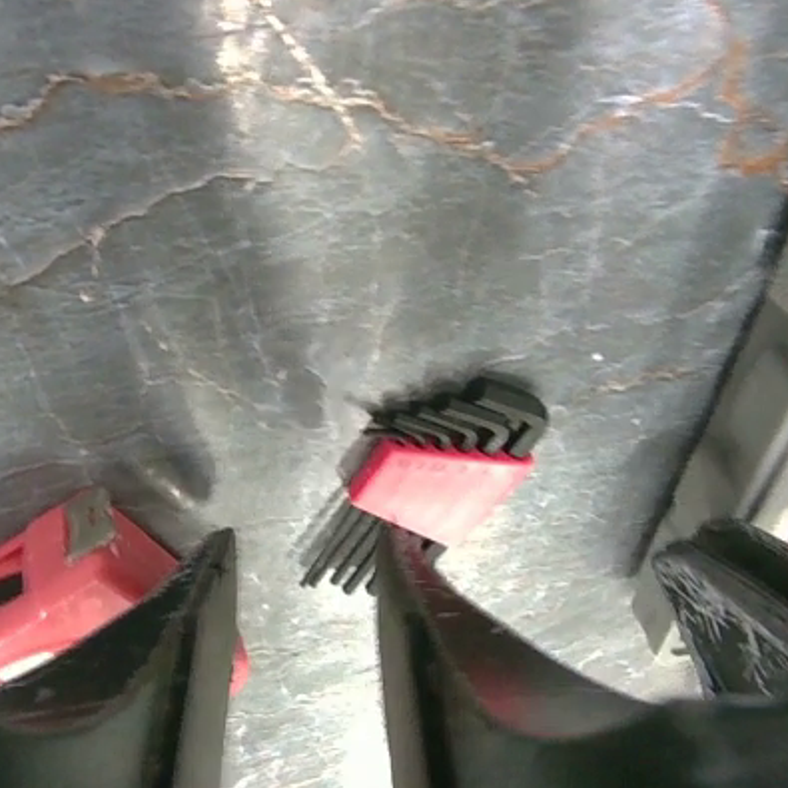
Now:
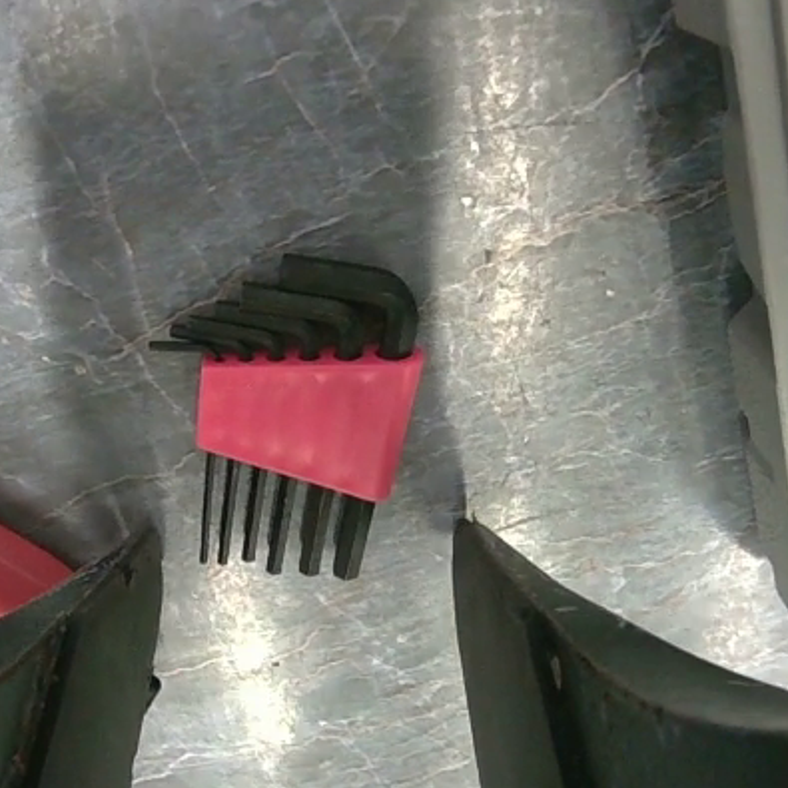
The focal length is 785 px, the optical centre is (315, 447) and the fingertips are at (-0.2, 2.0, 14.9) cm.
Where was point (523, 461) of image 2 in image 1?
[533, 518]
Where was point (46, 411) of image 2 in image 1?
[237, 465]
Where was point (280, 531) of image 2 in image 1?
[363, 566]
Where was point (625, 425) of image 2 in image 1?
[599, 500]
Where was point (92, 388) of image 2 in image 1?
[286, 450]
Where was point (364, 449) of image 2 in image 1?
[467, 517]
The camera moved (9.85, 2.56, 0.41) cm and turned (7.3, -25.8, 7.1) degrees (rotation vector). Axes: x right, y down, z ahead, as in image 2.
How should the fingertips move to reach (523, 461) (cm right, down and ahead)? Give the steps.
Match in image 1: (533, 518)
Lens distortion: small
Without the rotation = (533, 518) rotated by (-7.3, 25.8, -7.1) degrees = (1034, 595)
Shift in x = 1034 - 523 = 511 px
Pixels from centre = 1034 - 315 = 719 px
Depth = (focal length * move right - pixels from centre * move ahead) / shift = (785 * 9.85 - 719 * 0.41) / 511 = (7732.25 - 294.79) / 511 = 7437.46 / 511 = 14.6 cm
Right of the camera = (x - centre x) * depth / focal length = (523 - 315) * 14.6 / 785 = 3.9 cm
Down from the camera = (y - centre y) * depth / focal length = (461 - 447) * 14.6 / 785 = 0.3 cm
From the fingertips = (right, down, depth) - fingertips = (3.9, 0.3, 14.6) - (-0.2, 2.0, 14.9) = (4.1, -1.7, -0.3) cm
Between the fingers? maybe
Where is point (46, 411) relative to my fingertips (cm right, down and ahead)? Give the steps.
Match in image 1: (237, 465)
Lens distortion: small
Without the rotation = (237, 465) rotated by (-7.3, 25.8, -7.1) degrees = (613, 559)
Shift in x = 613 - 46 = 567 px
Pixels from centre = 613 - 315 = 298 px
Depth = (focal length * move right - pixels from centre * move ahead) / shift = (785 * 9.85 - 298 * 0.41) / 567 = (7732.25 - 122.18) / 567 = 7610.07 / 567 = 13.4 cm
Right of the camera = (x - centre x) * depth / focal length = (46 - 315) * 13.4 / 785 = -4.6 cm
Down from the camera = (y - centre y) * depth / focal length = (411 - 447) * 13.4 / 785 = -0.6 cm
From the fingertips = (right, down, depth) - fingertips = (-4.6, -0.6, 13.4) - (-0.2, 2.0, 14.9) = (-4.4, -2.6, -1.5) cm
Between the fingers? no
